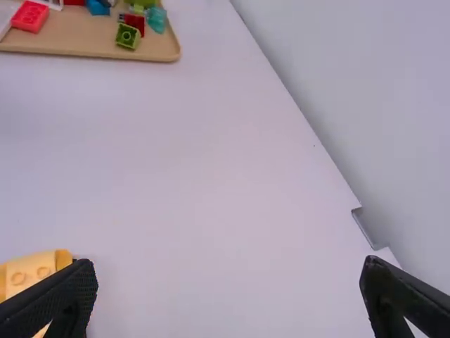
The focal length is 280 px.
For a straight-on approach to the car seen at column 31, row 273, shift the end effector 150mm to the left and 88mm down.
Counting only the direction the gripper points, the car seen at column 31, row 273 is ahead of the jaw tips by 83mm.
